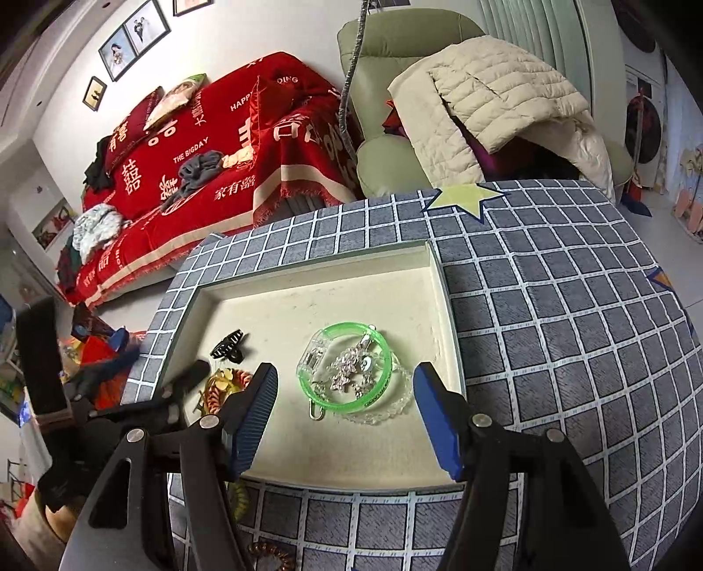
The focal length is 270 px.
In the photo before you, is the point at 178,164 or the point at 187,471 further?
the point at 178,164

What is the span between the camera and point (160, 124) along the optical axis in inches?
45.65

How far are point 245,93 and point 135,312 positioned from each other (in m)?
1.559

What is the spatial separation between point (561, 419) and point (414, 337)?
0.146m

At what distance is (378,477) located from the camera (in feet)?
0.531

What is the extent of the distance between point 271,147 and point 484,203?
28.20 inches

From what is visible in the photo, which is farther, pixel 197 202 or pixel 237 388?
pixel 197 202

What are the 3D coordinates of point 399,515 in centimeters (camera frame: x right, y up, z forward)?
(3.8, -14.9, 14.0)

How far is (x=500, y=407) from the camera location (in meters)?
0.166

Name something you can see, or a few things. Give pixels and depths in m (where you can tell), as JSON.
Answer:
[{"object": "green bangle", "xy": [345, 367]}, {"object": "brown coil tie", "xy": [270, 556]}, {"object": "table", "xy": [549, 352], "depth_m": 0.175}, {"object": "shallow cream tray", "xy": [308, 286], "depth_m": 0.304}, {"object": "green armchair", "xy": [372, 95], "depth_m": 0.840}, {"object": "red-covered sofa", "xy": [211, 145], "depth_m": 1.260}]

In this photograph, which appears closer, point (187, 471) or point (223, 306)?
point (187, 471)

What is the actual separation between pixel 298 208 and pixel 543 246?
878mm

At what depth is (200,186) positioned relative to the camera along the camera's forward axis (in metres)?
1.099

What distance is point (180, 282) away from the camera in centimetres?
41.0

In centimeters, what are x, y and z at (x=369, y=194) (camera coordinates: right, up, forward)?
(5.8, 24.4, 59.1)

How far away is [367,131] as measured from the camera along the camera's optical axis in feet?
2.800

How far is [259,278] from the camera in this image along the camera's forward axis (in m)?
0.305

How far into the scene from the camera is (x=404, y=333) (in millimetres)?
232
